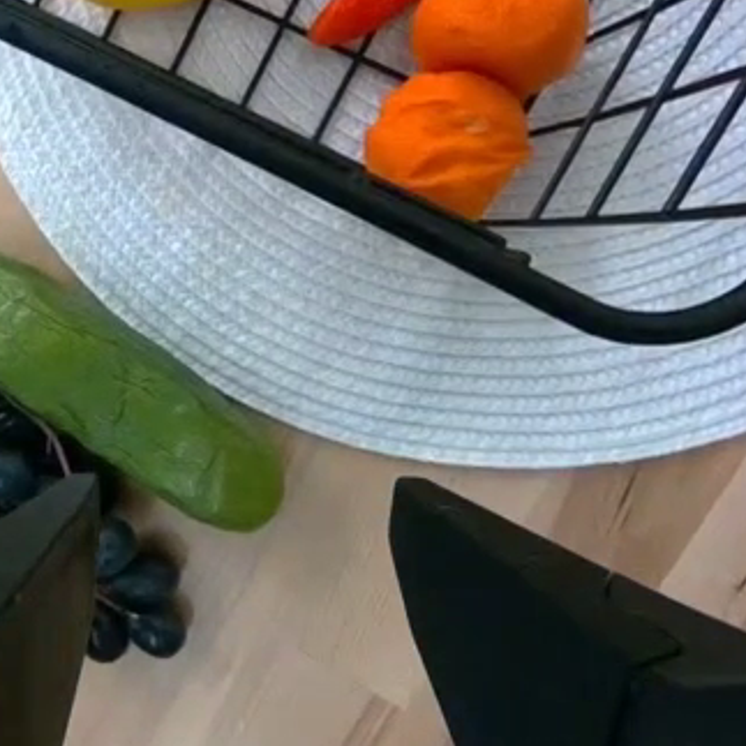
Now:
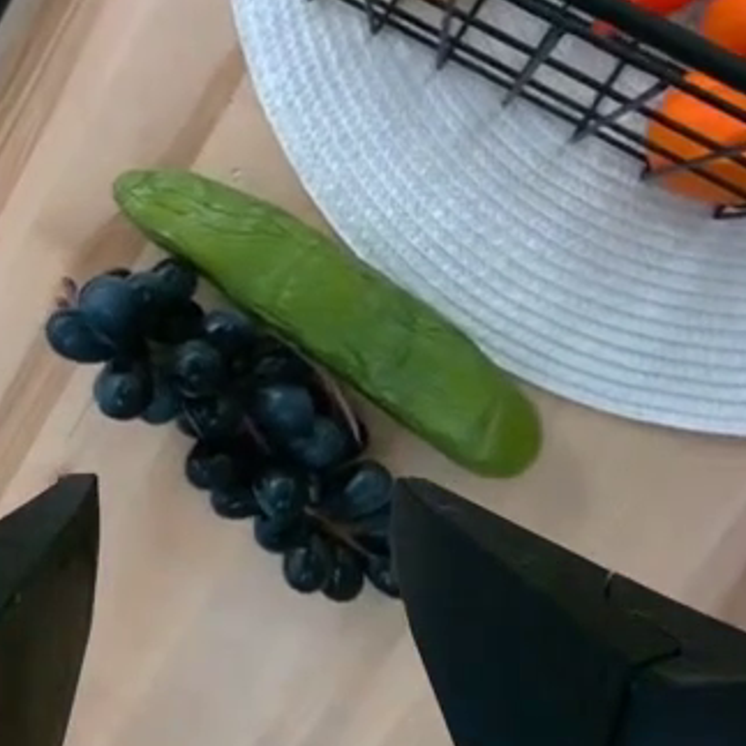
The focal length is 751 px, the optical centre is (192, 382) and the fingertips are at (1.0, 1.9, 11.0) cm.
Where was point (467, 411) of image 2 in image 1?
[192, 465]
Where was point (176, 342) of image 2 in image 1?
out of view
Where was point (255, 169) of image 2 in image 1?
out of view
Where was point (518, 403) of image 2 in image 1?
[249, 453]
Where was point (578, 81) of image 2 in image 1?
[301, 105]
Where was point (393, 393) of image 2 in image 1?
[116, 451]
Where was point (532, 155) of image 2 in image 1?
[266, 179]
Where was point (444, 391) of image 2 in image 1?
[166, 446]
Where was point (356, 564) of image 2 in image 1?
[114, 624]
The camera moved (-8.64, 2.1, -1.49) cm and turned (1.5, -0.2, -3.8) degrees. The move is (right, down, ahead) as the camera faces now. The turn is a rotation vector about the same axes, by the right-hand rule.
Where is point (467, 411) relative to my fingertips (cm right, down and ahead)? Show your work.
Same point in image 1: (192, 465)
Lens distortion: small
With the camera's turn undone = (192, 465) rotated by (-1.5, 0.2, 3.8) degrees = (188, 485)
Disparity in x = 188 - 467 = -279 px
Pixels from centre = 188 - 192 = -4 px
Depth = (focal length * move right - pixels from centre * move ahead) / disparity = (751 * (-8.64) - (-4) * (-1.49)) / (-279) = (-6488.64 - 5.96) / (-279) = -6494.6 / (-279) = 23.3 cm
Right of the camera = (x - centre x) * depth / focal length = (467 - 192) * 23.3 / 751 = 8.5 cm
Down from the camera = (y - centre y) * depth / focal length = (411 - 382) * 23.3 / 751 = 0.9 cm
From the fingertips = (right, down, depth) - fingertips = (8.5, 0.9, 23.3) - (1.0, 1.9, 11.0) = (7.5, -1.0, 12.3) cm
If I closed now, would that point be between the fingertips? no
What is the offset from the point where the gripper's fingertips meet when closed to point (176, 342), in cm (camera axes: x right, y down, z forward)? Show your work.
Same point in image 1: out of view, so can't triangulate
Depth by eye ~ 23.3 cm
Right of the camera = (x - centre x) * depth / focal length = (176 - 192) * 23.3 / 751 = -0.5 cm
Down from the camera = (y - centre y) * depth / focal length = (342 - 382) * 23.3 / 751 = -1.2 cm
From the fingertips = (right, down, depth) - fingertips = (-0.5, -1.2, 23.3) - (1.0, 1.9, 11.0) = (-1.5, -3.1, 12.3) cm
If I closed now, would that point be between the fingertips? no
